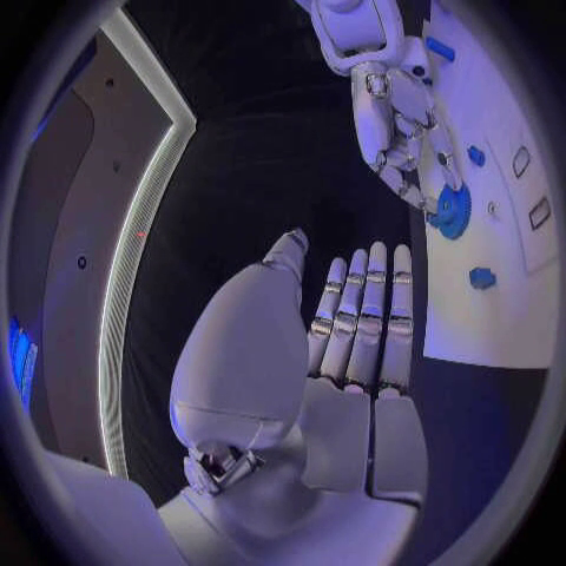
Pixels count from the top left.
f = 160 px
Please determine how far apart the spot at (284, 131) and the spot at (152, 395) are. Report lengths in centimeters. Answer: 145.4 cm.
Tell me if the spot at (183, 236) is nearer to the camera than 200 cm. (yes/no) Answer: Yes.
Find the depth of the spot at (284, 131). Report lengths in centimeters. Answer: 80.5 cm.
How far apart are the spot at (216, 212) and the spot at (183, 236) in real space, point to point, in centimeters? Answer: 23.5 cm.
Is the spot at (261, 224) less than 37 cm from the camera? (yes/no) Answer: No.
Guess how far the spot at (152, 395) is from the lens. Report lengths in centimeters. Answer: 63.6 cm.
